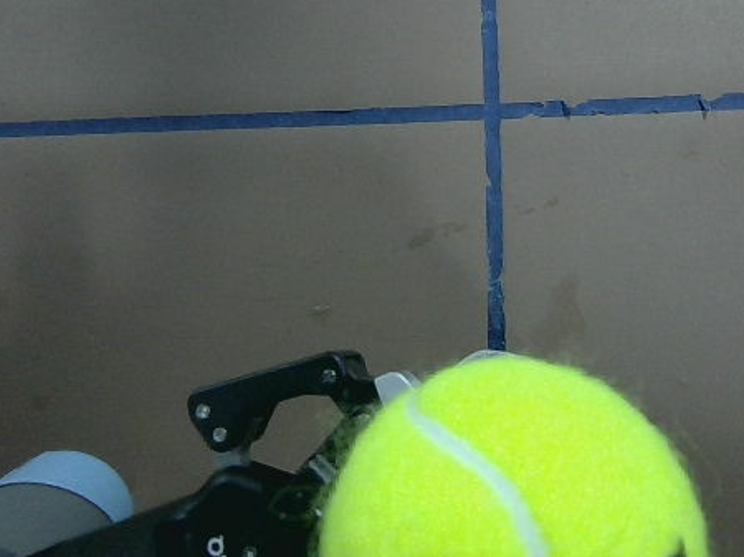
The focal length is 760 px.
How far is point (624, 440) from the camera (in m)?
0.156
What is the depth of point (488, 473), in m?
0.147
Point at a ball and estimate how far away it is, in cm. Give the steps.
Location: (510, 480)
Endpoints: (339, 476), (686, 476)
Size in the image = 686 − 339 = 347 px
Physical size ≈ 7.1 cm
Depth = focal length × physical size ÷ size in the image = 760 × 7.1 ÷ 347 = 15.6 cm
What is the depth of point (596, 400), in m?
0.161
